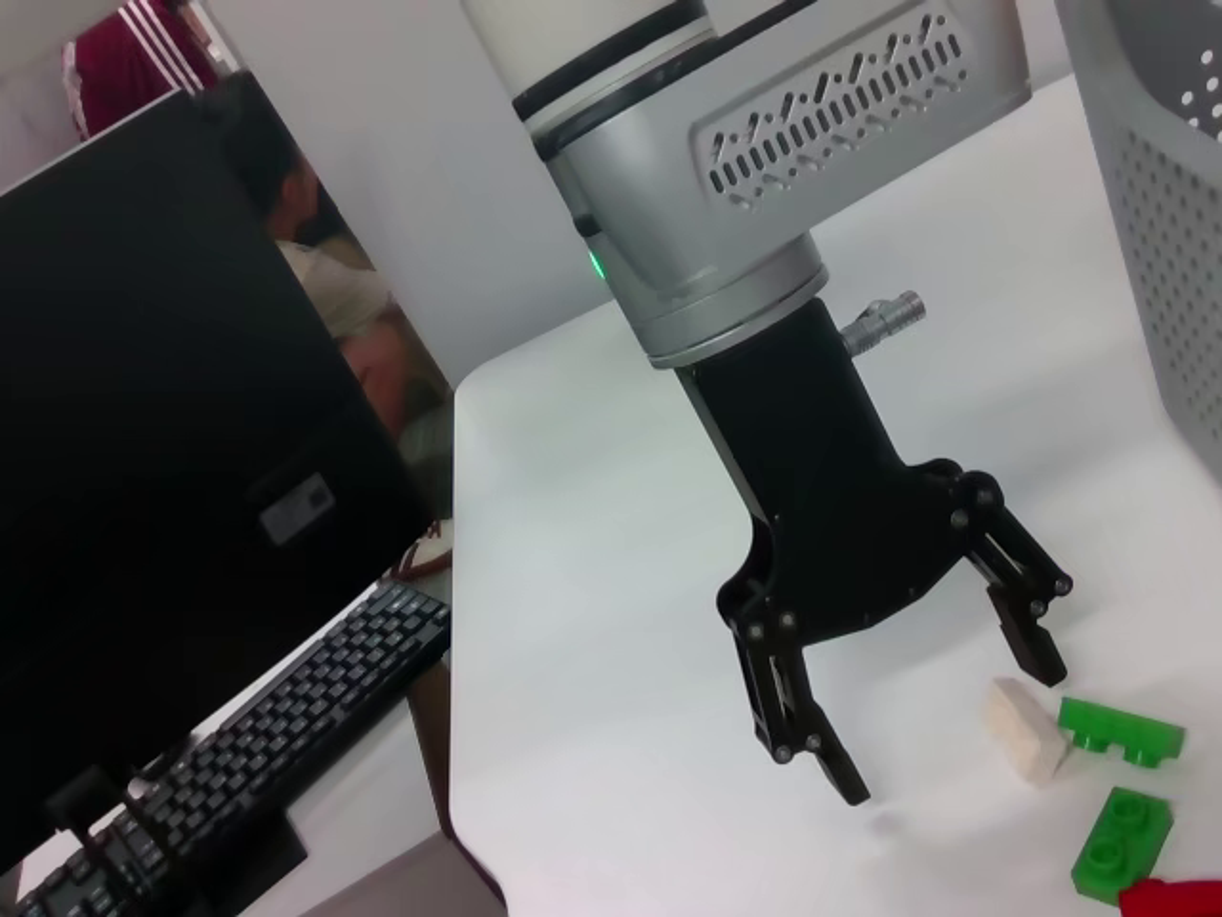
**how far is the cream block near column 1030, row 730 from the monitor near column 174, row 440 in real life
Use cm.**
53.3 centimetres.

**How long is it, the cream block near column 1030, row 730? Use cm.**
3.8 centimetres.

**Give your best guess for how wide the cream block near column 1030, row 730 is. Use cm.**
1.9 centimetres.

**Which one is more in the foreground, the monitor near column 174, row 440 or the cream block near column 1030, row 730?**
The cream block.

